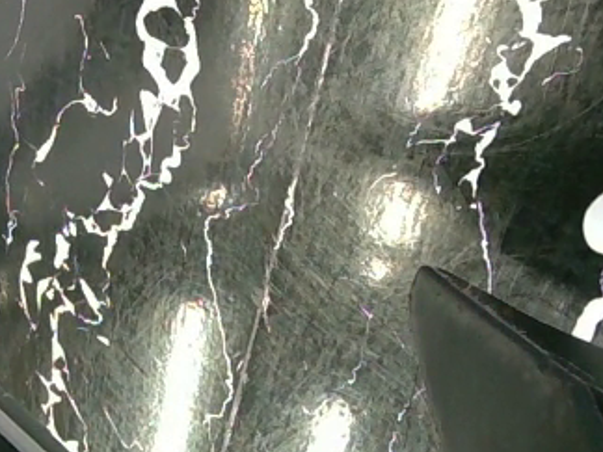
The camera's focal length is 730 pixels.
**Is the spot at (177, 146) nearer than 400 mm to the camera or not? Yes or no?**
yes

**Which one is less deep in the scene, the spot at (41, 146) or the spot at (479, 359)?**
the spot at (479, 359)

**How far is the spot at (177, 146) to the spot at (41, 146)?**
around 66 mm

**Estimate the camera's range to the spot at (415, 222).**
around 176 mm

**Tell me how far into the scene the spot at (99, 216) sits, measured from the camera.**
around 241 mm

